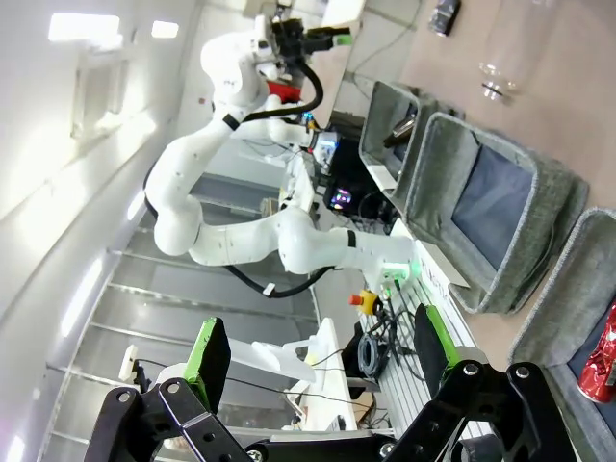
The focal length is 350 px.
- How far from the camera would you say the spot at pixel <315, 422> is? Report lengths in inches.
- Maybe 46.1 in.
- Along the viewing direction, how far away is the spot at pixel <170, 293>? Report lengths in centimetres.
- About 375.5 cm from the camera.
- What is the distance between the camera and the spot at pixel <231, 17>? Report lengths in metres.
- It's about 4.614 m away.
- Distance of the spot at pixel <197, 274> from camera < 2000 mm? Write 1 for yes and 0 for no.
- 0
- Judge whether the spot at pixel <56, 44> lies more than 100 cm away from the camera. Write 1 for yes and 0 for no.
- 1
